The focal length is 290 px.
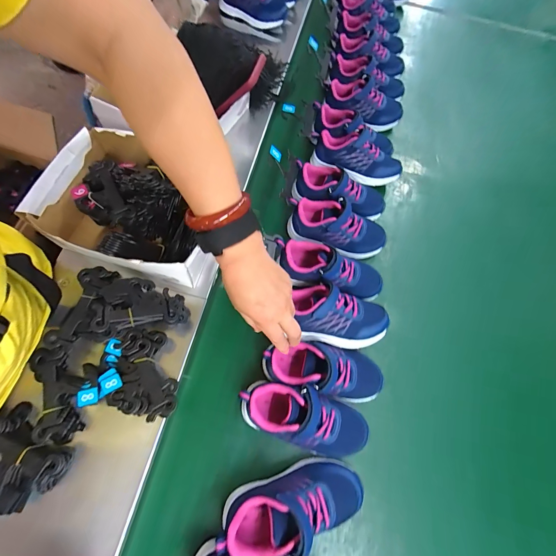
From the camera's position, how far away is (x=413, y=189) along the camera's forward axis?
59.6 centimetres

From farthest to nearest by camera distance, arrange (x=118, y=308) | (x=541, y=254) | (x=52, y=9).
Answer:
(x=541, y=254) > (x=118, y=308) > (x=52, y=9)

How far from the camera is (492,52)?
81.9cm

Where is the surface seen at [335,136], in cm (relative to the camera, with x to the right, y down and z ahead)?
(11.0, -27.2, 56.7)

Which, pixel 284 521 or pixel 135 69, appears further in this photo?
pixel 284 521

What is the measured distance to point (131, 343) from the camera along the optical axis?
39.2cm

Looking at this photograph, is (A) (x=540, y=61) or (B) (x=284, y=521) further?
(A) (x=540, y=61)

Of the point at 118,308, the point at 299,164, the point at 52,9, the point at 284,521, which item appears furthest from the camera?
the point at 299,164

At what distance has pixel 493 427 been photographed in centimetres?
75.5

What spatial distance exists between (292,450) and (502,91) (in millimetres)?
858

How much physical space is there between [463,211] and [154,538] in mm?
770

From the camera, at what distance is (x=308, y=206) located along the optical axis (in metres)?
0.510

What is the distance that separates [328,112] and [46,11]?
0.489 meters

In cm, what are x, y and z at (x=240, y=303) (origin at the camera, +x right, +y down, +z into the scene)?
(-4.1, 2.7, 32.1)

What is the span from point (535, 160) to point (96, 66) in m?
0.945

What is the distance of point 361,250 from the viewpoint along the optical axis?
0.510 metres

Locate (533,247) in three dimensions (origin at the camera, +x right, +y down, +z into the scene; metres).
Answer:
(0.622, -0.073, 0.719)

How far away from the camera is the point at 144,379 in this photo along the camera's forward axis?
380 mm

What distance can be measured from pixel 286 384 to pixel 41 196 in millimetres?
424

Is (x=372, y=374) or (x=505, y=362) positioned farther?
(x=505, y=362)

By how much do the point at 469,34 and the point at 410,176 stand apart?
52.9 centimetres

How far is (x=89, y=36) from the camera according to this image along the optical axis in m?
0.202

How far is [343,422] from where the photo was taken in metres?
0.393
